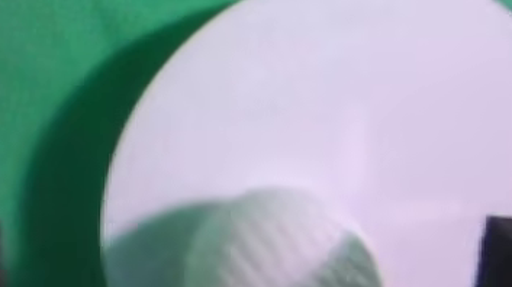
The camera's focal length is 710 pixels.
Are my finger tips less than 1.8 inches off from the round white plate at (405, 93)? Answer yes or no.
No
